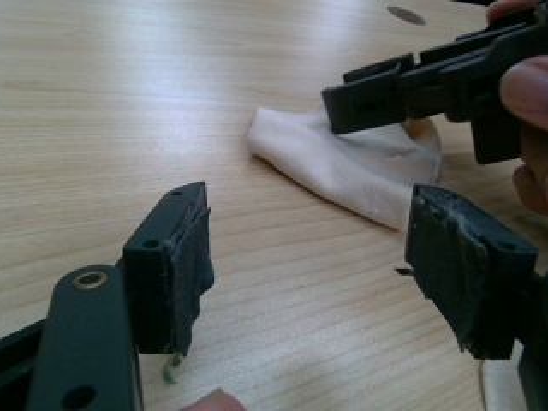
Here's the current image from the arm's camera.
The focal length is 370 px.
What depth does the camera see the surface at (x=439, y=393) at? 13 cm
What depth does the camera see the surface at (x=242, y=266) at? 14 cm
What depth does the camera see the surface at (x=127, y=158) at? 16 cm
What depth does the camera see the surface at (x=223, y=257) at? 14 cm
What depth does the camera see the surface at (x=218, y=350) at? 12 cm
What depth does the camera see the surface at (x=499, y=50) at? 14 cm
